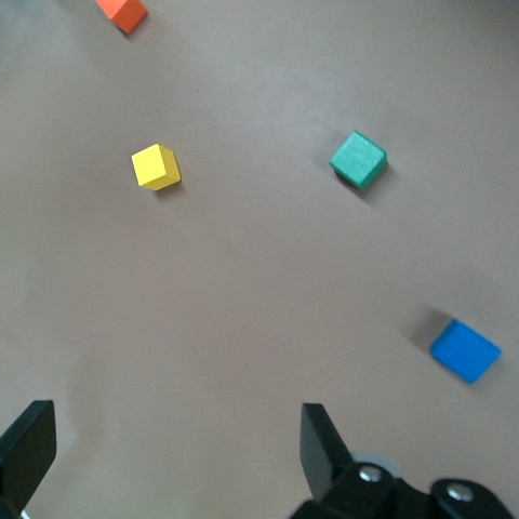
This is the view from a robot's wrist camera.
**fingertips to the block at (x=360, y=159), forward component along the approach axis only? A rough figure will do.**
~36 cm

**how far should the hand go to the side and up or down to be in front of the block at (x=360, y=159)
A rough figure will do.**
right: 20 cm and up: 14 cm

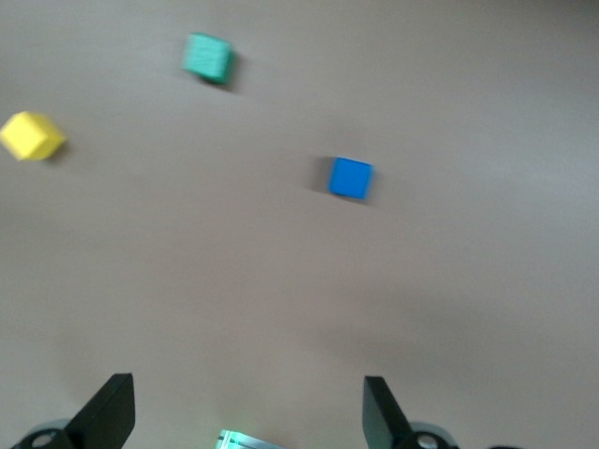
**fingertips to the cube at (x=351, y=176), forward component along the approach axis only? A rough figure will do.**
~39 cm

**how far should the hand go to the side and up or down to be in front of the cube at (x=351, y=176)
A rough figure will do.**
right: 12 cm and up: 11 cm

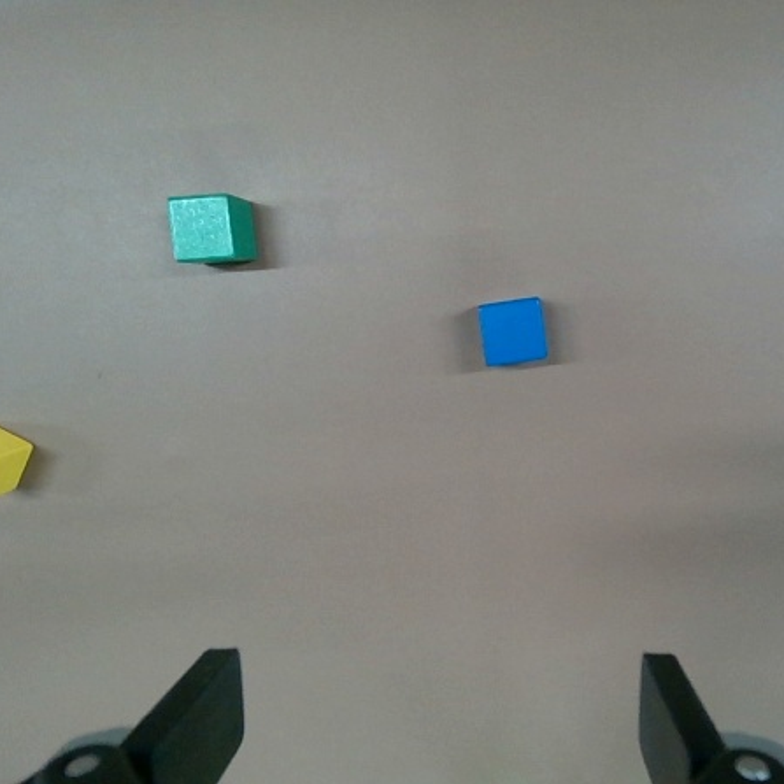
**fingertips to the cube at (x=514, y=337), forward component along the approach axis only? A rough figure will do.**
~39 cm

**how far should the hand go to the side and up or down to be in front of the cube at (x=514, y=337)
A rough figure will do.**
right: 3 cm and up: 8 cm

